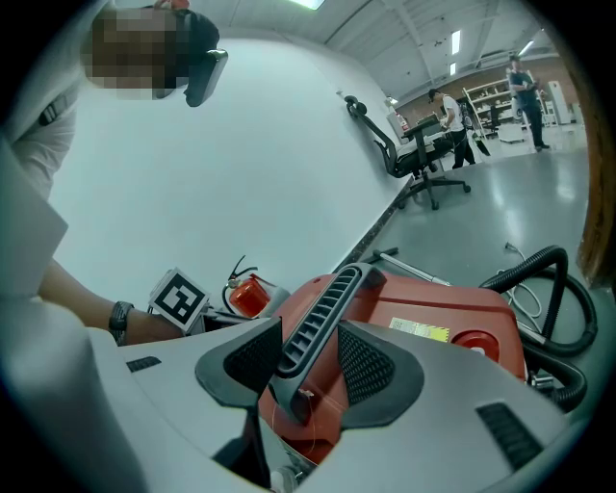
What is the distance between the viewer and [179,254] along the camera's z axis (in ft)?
1.49

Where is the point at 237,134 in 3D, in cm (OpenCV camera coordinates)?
(-35.7, -56.0, 56.5)

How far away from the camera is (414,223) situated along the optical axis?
0.95 meters

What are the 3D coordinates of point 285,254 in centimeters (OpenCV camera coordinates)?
(-11.9, 3.3, 70.2)

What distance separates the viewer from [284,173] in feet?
2.32

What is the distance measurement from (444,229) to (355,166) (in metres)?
0.78

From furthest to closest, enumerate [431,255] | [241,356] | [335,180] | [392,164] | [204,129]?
[392,164] > [335,180] > [431,255] > [204,129] > [241,356]

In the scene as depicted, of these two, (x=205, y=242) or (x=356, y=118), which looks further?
(x=356, y=118)

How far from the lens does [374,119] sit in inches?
51.81

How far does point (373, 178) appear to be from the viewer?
1.16 metres

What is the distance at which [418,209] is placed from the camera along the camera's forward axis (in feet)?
3.57

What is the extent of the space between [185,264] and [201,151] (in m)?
0.49

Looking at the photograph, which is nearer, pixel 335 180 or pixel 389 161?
pixel 335 180

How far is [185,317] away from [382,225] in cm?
131.9

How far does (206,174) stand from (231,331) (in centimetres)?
69.0

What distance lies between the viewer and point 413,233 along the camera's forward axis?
0.87 m

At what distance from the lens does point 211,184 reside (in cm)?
52.1

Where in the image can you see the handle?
[322,307]
